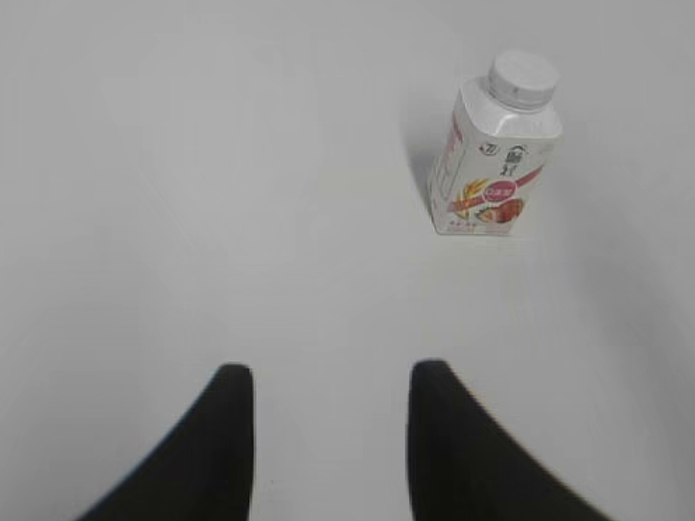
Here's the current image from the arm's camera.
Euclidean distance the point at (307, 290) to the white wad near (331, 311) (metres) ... Not in frame
bottle pixel ... (496, 156)
